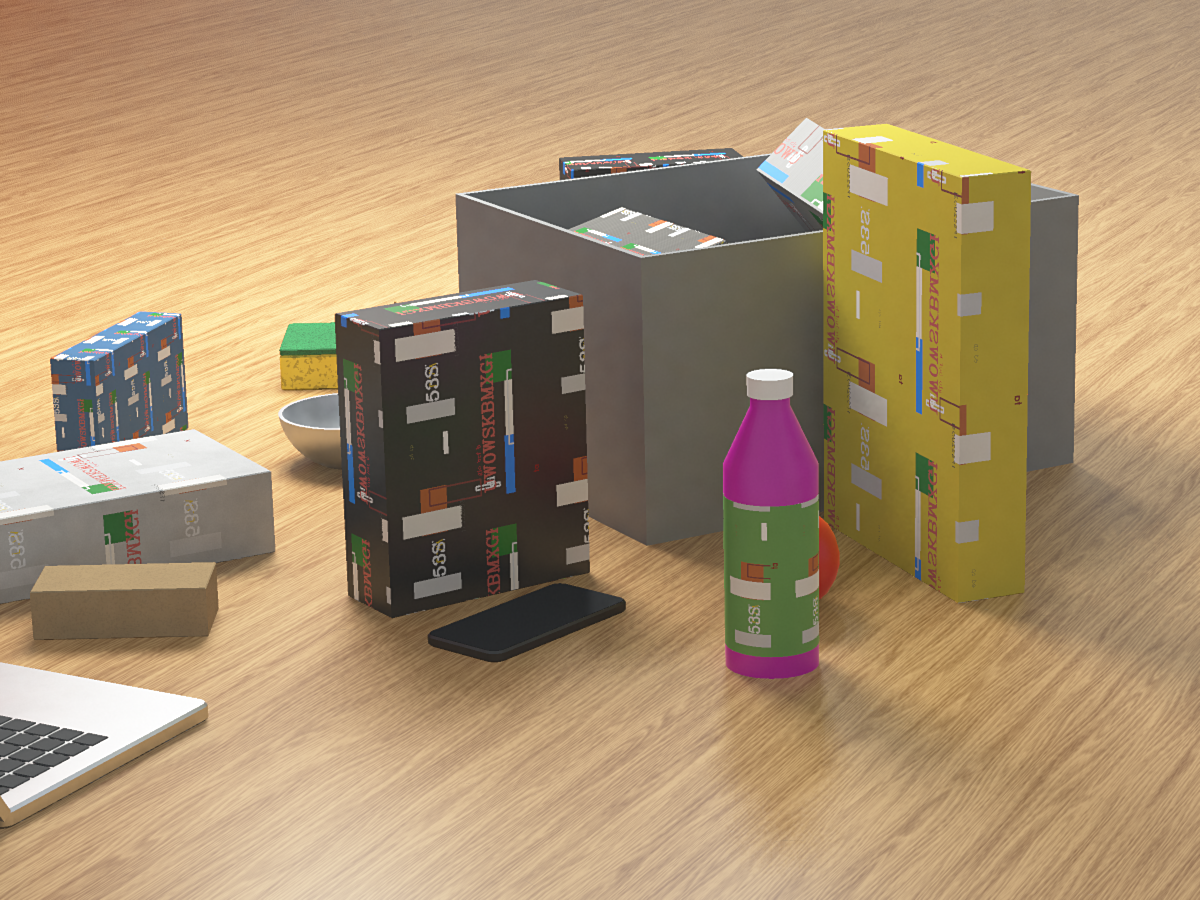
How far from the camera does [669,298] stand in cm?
222.5

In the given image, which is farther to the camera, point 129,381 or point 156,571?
point 129,381

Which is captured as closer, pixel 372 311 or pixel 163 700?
pixel 163 700

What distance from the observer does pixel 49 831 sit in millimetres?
1764

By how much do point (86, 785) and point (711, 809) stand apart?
0.380 metres

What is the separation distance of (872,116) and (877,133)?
1.885 metres

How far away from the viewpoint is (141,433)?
252.6cm

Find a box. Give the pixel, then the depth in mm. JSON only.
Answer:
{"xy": [463, 445], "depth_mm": 2119}

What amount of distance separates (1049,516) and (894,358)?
0.756 feet

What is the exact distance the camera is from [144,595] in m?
2.081

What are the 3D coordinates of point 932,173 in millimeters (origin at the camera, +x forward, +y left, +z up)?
(2075, -228, 189)

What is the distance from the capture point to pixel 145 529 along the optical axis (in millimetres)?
2211

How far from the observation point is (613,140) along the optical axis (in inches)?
155.11

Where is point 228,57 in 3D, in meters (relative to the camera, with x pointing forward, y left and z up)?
(4.736, 0.581, 0.614)

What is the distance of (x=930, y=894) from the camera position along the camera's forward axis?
1.650 metres

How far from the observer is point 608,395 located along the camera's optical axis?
7.483 feet

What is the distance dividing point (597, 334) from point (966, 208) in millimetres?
353

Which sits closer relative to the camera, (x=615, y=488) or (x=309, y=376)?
(x=615, y=488)
